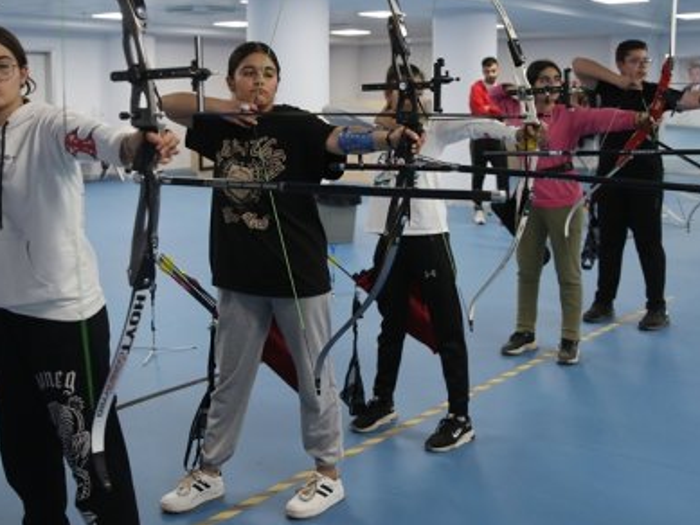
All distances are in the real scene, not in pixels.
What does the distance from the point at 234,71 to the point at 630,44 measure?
7.94 ft

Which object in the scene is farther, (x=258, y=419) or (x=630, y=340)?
(x=630, y=340)

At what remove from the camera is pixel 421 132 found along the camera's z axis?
225 cm

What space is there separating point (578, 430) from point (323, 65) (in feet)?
19.7

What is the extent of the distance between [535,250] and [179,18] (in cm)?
1023

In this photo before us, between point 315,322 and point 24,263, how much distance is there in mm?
836

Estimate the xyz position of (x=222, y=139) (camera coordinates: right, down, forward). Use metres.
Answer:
(-0.36, -0.35, 2.54)

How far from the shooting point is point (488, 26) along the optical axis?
10577mm

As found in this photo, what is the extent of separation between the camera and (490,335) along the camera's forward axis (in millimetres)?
4776

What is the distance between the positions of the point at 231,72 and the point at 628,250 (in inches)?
212

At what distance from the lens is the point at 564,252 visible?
405 centimetres

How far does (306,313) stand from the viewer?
8.37 ft

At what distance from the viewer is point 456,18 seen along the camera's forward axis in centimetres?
1071

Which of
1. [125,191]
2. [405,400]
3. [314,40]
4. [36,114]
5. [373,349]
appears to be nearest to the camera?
[36,114]

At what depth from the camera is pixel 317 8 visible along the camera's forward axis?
8.74 m

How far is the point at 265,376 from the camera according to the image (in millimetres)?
4147

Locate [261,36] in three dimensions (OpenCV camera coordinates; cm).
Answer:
(-86, -220, 862)

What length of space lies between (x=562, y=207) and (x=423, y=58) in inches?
587

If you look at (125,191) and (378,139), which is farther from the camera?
(125,191)

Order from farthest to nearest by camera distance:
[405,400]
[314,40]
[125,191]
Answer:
[125,191] → [314,40] → [405,400]

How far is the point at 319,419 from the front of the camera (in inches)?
107

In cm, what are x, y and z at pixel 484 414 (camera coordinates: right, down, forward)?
(54, 60, 360)

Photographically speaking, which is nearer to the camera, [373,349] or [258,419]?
[258,419]
